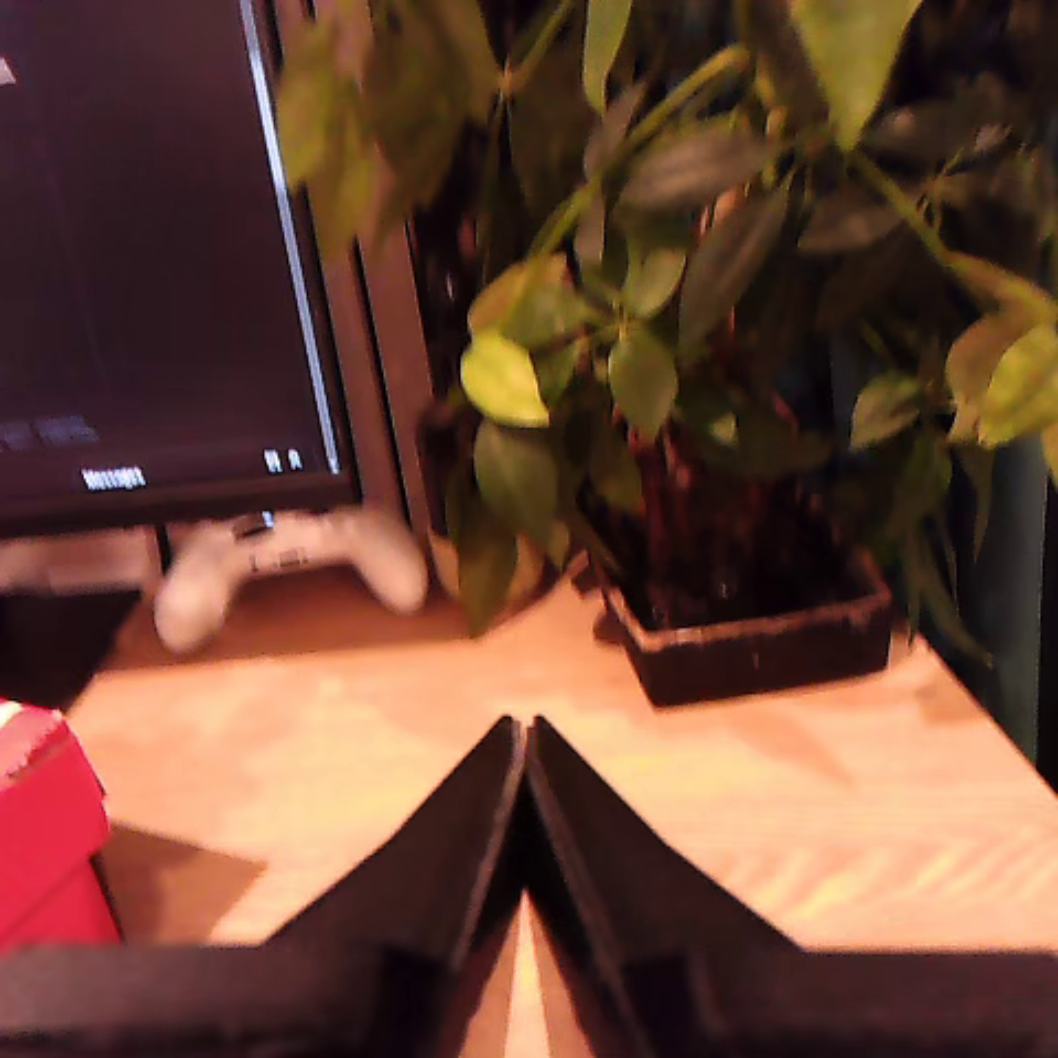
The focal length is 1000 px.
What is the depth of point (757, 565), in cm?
53.7
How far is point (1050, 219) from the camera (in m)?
0.380
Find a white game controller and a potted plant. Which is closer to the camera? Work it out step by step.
White game controller: pixel (225, 552), depth ≈ 59.4 cm
Potted plant: pixel (717, 232), depth ≈ 38.0 cm
Compare the depths: 38.0 < 59.4
Closer to the camera: potted plant
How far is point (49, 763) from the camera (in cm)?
32.8
